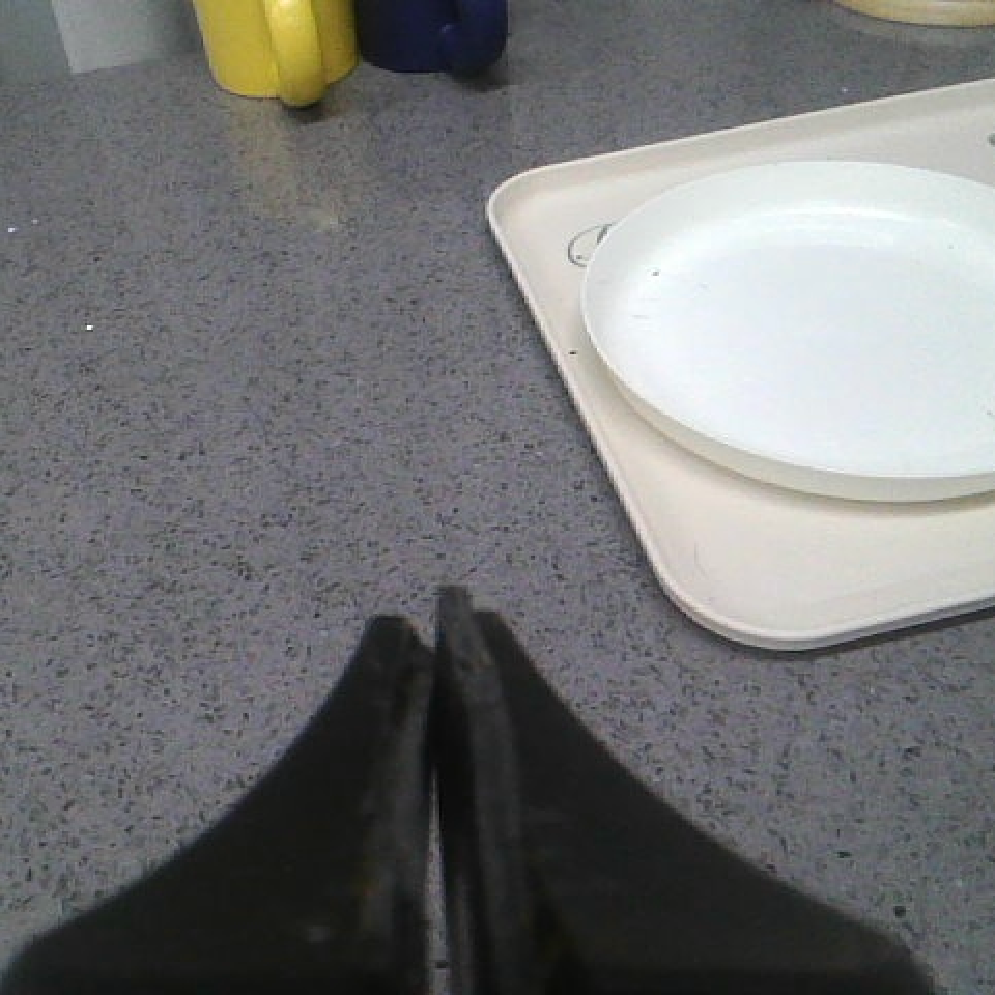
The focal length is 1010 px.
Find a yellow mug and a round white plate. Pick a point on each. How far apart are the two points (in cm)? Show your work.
Yellow mug: pixel (285, 50), depth ≈ 52.1 cm
Round white plate: pixel (846, 330), depth ≈ 36.9 cm
Gap across the image ≈ 27.6 cm
Depth gap = 52.1 - 36.9 = 15.2 cm
Distance = sqrt(gap across the image^2 + depth gap^2) = sqrt(27.6^2 + 15.2^2) = 31.5 cm
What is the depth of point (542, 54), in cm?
57.8
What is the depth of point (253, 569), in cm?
31.7
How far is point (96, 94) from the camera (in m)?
0.600
